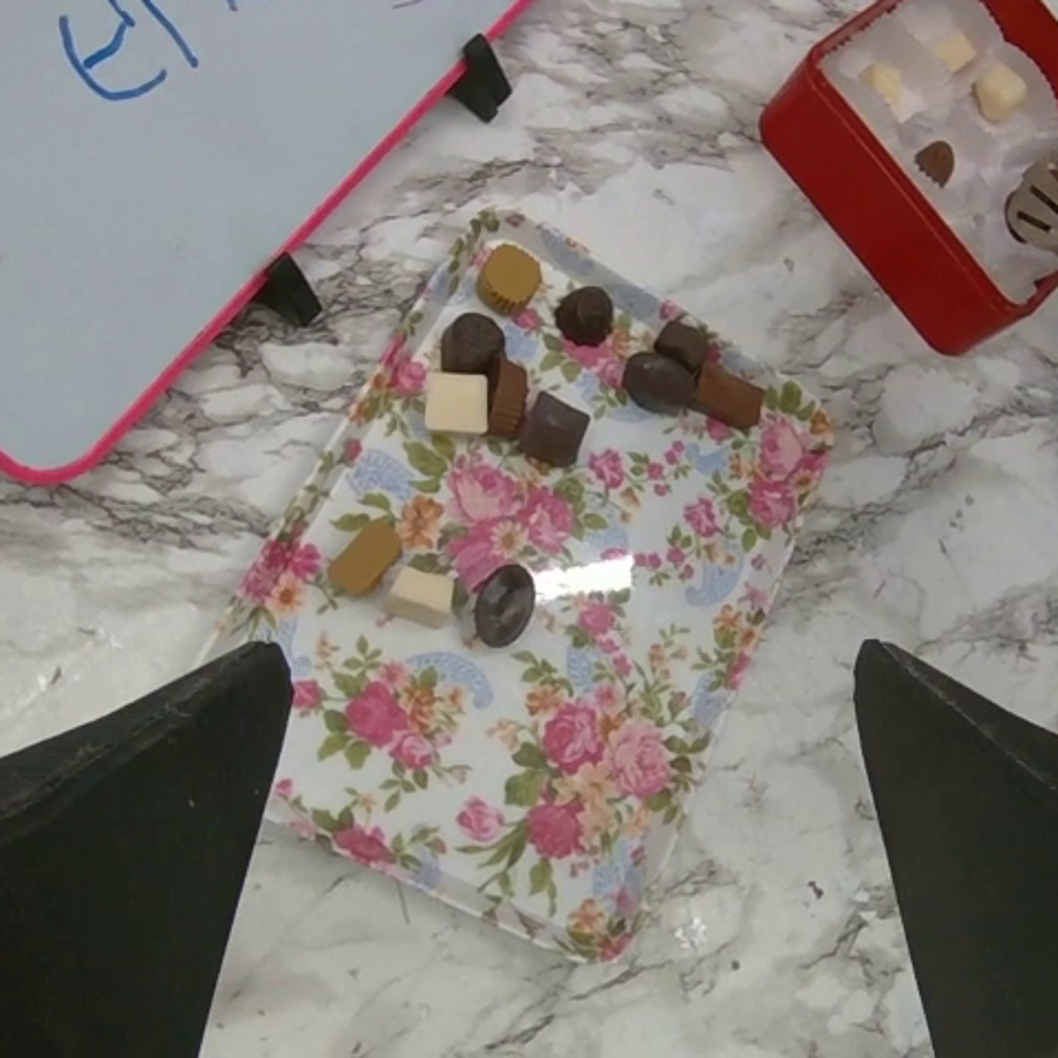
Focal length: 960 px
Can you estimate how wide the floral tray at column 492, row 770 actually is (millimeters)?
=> I'd say 214mm.
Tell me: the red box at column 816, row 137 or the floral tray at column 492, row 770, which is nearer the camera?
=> I'd say the floral tray.
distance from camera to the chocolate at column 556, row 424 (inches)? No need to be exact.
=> Looks like 17in.
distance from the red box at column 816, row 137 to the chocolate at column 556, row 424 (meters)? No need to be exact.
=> Roughly 0.23m in a straight line.
